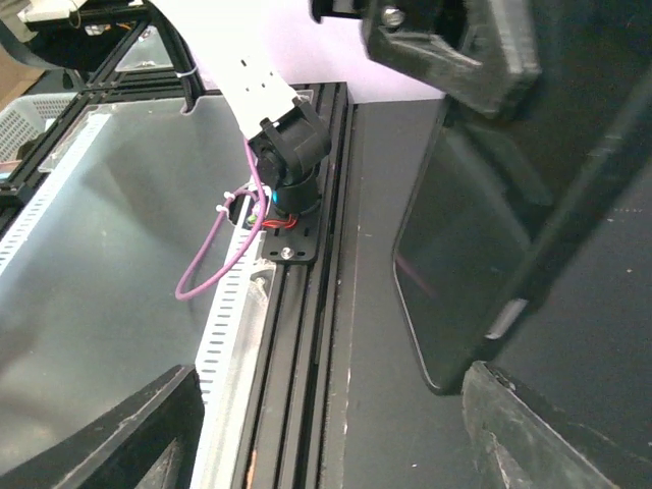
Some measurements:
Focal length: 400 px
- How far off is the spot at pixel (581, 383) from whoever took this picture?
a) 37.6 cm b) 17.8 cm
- a) 37.6 cm
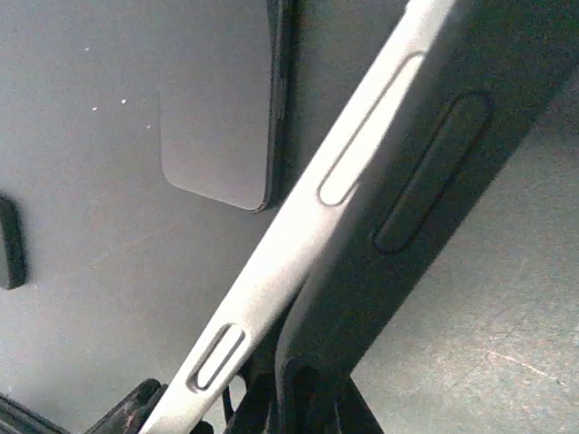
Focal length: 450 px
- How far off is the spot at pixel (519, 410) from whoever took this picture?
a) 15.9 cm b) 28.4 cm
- a) 15.9 cm
